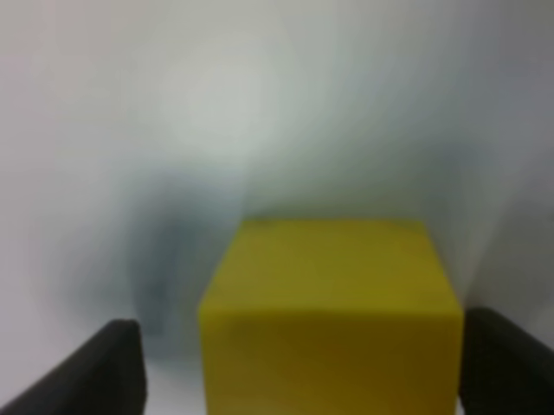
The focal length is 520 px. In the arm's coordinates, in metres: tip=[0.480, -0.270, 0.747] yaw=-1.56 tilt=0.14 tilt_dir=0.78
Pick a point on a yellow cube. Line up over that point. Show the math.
Yellow cube: pixel (329, 312)
Going straight down, the gripper lands at: (295, 344)
Error right in the image ~ 0.007 m
Error up in the image ~ 0.023 m
Image right, in the arm's axes = (cos(yaw), sin(yaw)) = (cos(-1.56), sin(-1.56)) = (0.011, -1.000)
Image up, in the arm's axes = (-sin(yaw), cos(yaw)) = (1.000, 0.011)
Move = error right * image right + error up * image up = 0.007 * (0.011, -1.000) + 0.023 * (1.000, 0.011) = (0.023, -0.007) m
New position = tip + move = (0.480, -0.270) + (0.023, -0.007) = (0.503, -0.277) m
Distance to move = sqrt(0.023**2 + (-0.007)**2) = 0.024 m
Lined up before the move (within 0.02 m)? 0.024 >= 0.02, so no
